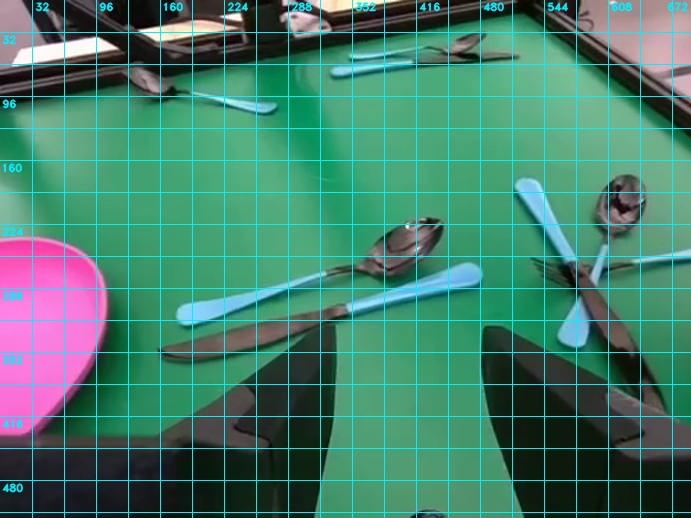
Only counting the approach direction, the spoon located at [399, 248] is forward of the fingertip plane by 22.7 centimeters.
